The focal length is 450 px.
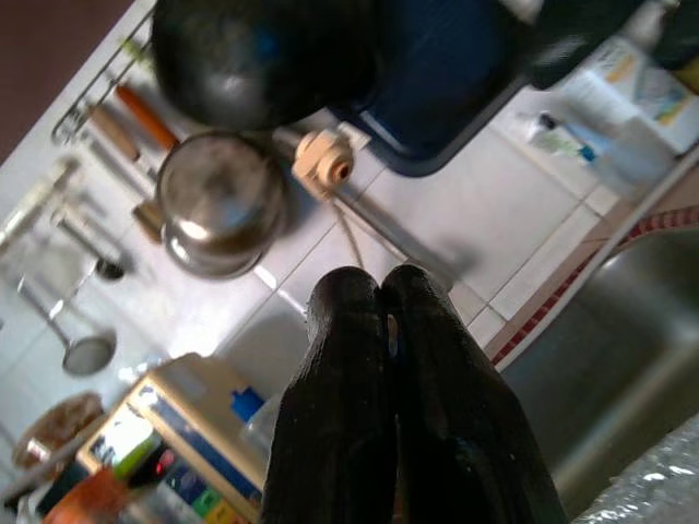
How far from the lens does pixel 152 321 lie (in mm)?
650

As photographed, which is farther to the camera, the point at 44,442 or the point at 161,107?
the point at 161,107

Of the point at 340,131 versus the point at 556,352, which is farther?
the point at 556,352

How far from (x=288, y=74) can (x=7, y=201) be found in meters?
0.509

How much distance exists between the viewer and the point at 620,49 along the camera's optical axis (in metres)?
0.522

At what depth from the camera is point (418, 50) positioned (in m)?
0.575

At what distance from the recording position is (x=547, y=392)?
502 mm

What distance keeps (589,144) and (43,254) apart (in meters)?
0.772

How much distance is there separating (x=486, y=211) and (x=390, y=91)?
0.206 metres

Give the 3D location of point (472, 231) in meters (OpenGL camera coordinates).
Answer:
(0.163, 0.039, -0.605)

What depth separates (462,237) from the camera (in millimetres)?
606

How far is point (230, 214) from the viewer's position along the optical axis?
522 mm

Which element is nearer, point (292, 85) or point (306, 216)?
point (292, 85)

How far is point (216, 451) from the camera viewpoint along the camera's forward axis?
17.81 inches

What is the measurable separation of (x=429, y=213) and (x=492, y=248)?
97 millimetres

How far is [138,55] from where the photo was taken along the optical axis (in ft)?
2.092

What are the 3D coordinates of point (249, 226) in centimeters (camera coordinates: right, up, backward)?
(-12.6, 4.1, -53.2)

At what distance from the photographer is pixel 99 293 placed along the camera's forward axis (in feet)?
2.162

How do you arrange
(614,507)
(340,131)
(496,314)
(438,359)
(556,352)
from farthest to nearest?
(496,314) → (556,352) → (340,131) → (614,507) → (438,359)

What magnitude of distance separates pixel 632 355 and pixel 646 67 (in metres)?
0.339

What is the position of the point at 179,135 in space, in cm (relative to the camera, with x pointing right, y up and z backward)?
(-24.5, 17.6, -61.8)

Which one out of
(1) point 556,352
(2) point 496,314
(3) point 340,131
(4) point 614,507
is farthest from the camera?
(2) point 496,314

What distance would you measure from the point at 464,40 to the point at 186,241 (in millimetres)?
439
